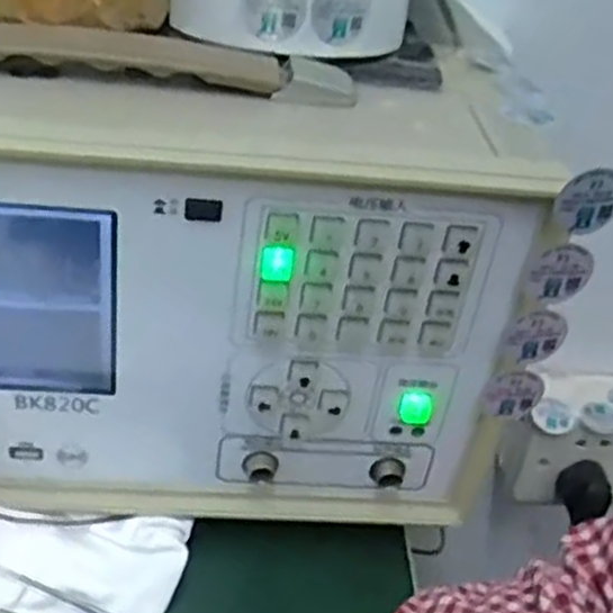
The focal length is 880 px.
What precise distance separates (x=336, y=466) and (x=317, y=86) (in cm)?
17.1

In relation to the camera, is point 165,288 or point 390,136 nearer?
point 390,136

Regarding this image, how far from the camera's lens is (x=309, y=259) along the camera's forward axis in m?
0.334

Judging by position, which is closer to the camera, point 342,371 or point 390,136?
point 390,136

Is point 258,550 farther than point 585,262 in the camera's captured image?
Yes

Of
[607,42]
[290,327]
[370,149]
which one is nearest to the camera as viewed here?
[370,149]

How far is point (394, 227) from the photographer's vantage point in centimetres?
33.2

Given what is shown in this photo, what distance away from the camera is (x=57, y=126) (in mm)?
311

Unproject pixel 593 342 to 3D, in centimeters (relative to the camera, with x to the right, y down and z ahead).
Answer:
(20.0, 2.5, 62.5)

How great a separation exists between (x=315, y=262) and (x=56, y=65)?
0.417ft

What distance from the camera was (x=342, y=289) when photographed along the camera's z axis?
0.345m

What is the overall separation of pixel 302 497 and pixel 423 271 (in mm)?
131

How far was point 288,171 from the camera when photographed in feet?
1.000

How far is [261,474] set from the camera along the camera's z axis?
395 mm

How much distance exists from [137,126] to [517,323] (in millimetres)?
165

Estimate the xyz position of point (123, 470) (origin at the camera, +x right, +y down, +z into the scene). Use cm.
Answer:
(-9.7, 8.7, 45.9)

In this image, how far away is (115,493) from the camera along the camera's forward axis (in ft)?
1.318

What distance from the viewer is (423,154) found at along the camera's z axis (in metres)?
0.319

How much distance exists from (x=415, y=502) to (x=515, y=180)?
6.75 inches

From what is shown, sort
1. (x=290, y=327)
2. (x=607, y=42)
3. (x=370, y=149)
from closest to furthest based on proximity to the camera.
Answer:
(x=370, y=149) → (x=290, y=327) → (x=607, y=42)

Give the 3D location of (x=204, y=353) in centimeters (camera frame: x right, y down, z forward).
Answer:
(-5.4, 2.5, 45.9)

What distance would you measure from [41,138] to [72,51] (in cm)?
5.4

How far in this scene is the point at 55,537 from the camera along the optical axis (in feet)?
1.250
